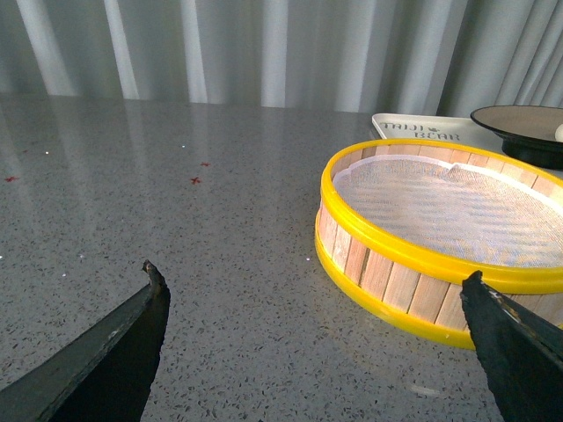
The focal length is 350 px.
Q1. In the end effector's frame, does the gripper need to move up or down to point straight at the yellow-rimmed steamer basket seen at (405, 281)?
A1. down

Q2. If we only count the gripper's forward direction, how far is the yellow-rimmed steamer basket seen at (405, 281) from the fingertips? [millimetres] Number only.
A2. 99

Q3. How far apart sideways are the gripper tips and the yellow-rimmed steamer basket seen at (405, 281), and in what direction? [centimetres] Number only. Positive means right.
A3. 7.3

